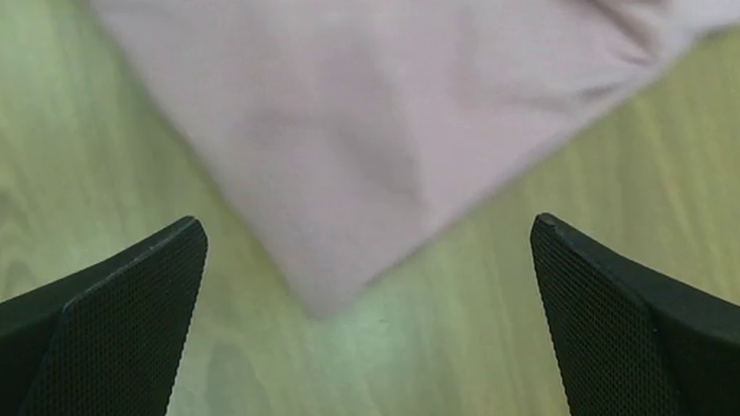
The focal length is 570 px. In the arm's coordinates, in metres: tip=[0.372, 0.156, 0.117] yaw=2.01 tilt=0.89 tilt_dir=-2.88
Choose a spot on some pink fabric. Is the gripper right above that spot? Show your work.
Pink fabric: at (375, 3)
Where the gripper would land: (323, 201)
Offset right in the image ≈ 0.023 m
Offset up in the image ≈ 0.086 m
Image right, in the arm's axes = (cos(yaw), sin(yaw)) = (cos(2.01), sin(2.01)) = (-0.425, 0.905)
Image up, in the arm's axes = (-sin(yaw), cos(yaw)) = (-0.905, -0.425)
Move = offset right × image right + offset up × image up = 0.023 × (-0.425, 0.905) + 0.086 × (-0.905, -0.425) = (-0.088, -0.016) m
Target = tip + move = (0.372, 0.156) + (-0.088, -0.016) = (0.284, 0.140) m
Length of the move = √((-0.088)² + (-0.016)²) = 0.089 m
Lined up (within 0.02 m)? 0.089 ≥ 0.02, so no
